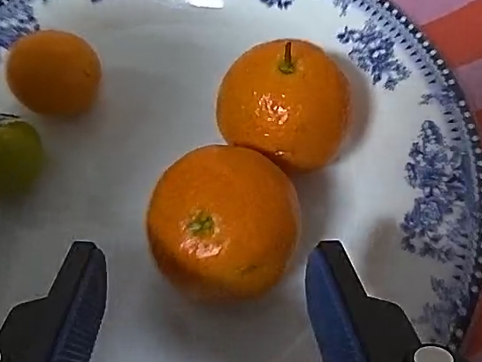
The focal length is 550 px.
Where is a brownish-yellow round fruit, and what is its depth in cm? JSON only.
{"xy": [53, 69], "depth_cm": 18.0}
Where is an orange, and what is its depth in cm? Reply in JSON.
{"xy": [225, 217], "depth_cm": 13.0}
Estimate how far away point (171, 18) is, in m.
0.21
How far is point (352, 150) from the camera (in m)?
0.17
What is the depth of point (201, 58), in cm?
19.9
